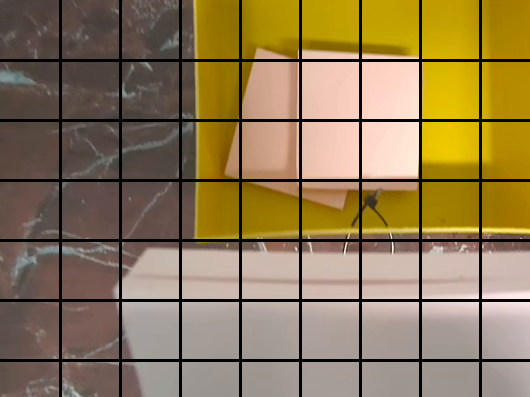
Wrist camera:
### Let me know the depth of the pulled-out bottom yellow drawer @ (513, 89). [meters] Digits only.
0.224

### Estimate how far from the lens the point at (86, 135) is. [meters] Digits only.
0.289

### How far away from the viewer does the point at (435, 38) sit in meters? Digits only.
0.261

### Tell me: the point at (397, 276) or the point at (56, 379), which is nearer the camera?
point at (397, 276)

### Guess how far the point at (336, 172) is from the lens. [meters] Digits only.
0.246

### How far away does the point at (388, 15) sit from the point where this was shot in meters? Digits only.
0.265

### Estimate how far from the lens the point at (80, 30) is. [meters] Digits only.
0.291

